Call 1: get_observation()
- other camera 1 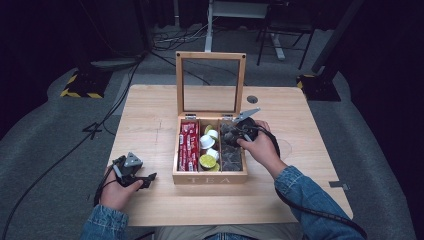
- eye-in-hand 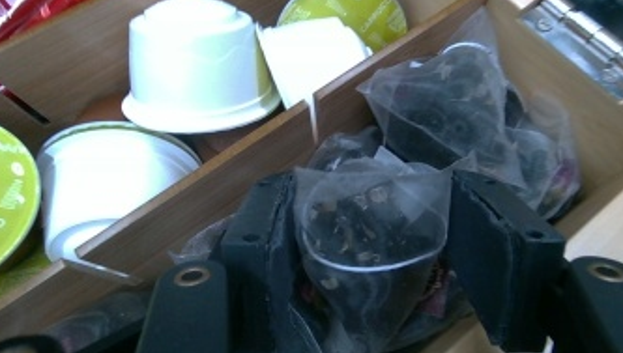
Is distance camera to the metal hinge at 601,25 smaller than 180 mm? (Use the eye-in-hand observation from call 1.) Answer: yep
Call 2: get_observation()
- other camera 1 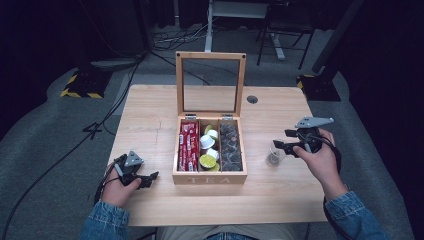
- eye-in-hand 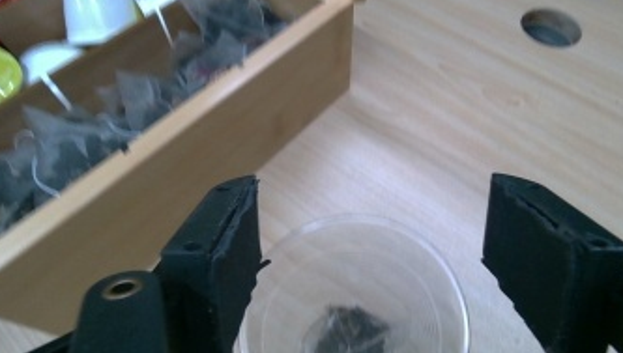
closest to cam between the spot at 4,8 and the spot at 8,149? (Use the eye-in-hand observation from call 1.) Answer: Pretty sure it's the spot at 8,149.
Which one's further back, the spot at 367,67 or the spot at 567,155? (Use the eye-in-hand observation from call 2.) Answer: Farther: the spot at 367,67
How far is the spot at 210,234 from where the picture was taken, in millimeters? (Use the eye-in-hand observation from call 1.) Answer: Somewhere near 106 mm.
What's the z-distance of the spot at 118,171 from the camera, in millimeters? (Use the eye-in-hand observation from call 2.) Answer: 180 mm from the camera.
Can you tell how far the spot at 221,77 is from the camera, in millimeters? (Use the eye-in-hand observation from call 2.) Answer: About 205 mm from the camera.
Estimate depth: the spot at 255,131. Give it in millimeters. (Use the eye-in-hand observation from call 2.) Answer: It's about 237 mm away.
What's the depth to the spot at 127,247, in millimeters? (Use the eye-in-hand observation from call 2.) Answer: I'd say 210 mm.
